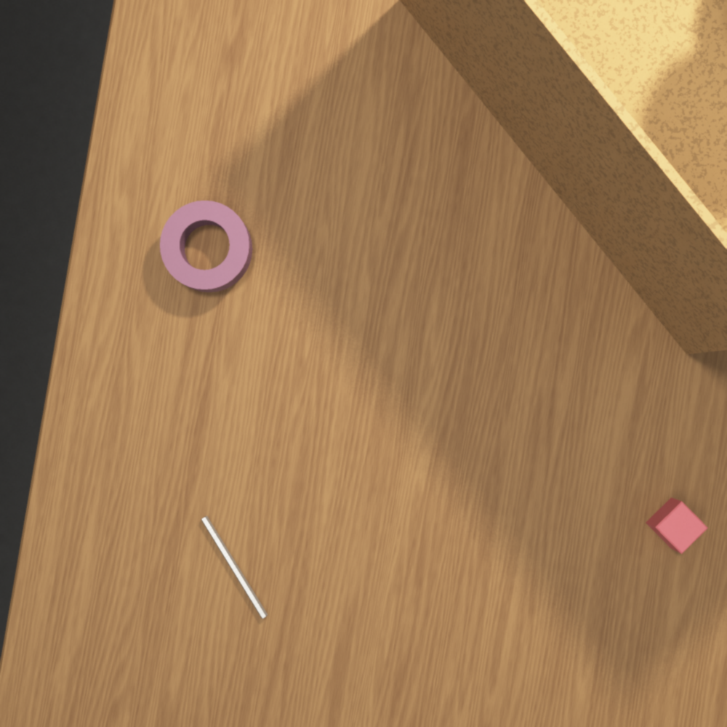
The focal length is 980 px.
Operator: Can you tell if the cube seen at column 676, row 525 is more than 120cm away from the camera?
Robot: No
Operator: Compute the depth of the spot at column 494, row 85 in camera coordinates. Roughly is fine. Reply in plain English.
Robot: Somewhere near 60cm.
Operator: Work out how far the spot at column 717, row 101 is from the camera's viewpoint. Roughly is fine. Reply in plain English.
Robot: Close to 64cm.
Operator: What's the distance to the spot at column 552, row 119 from the camera position? Roughly is fine. Reply in plain English.
Robot: I'd estimate 56cm.
Operator: What distance separates the spot at column 725, row 158 from the camera? Roughly is fine. Reply in plain English.
Robot: I'd say 64cm.
